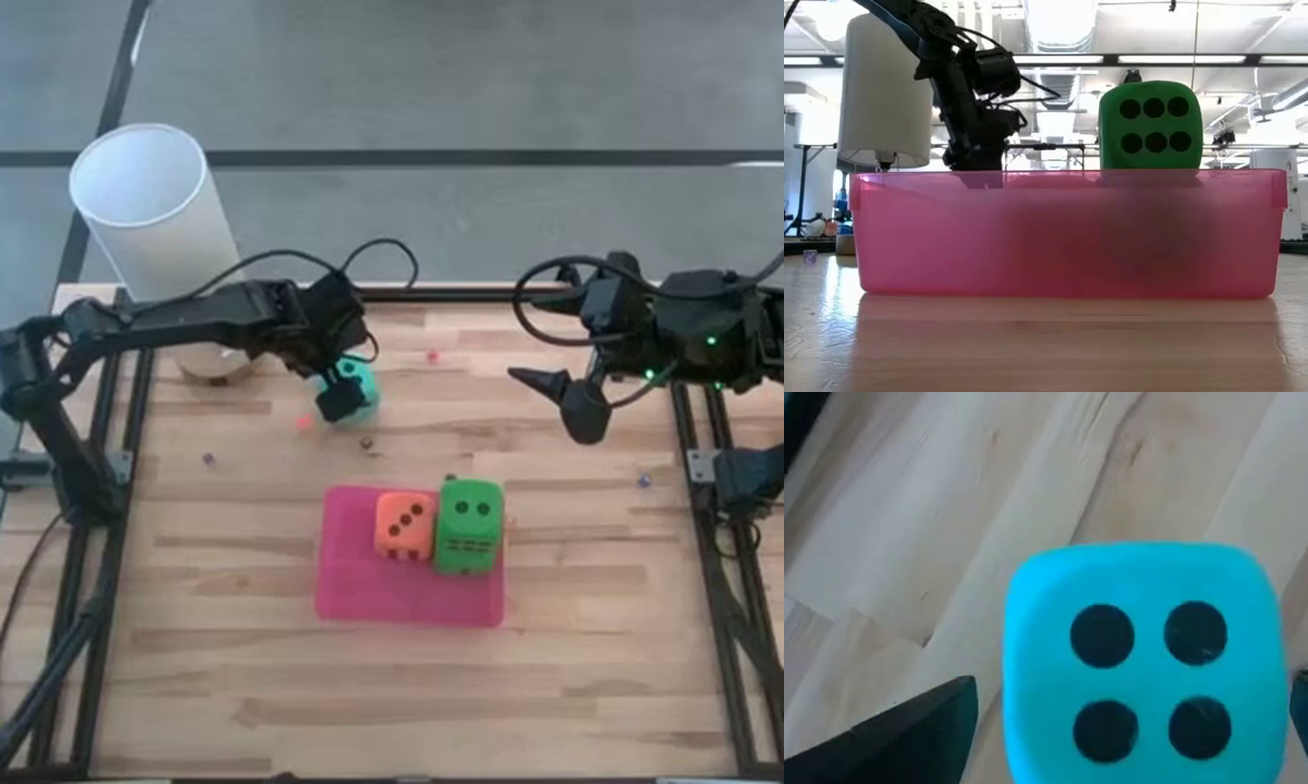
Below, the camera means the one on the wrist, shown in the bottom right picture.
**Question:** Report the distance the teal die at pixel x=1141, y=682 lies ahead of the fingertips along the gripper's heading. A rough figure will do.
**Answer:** 1cm

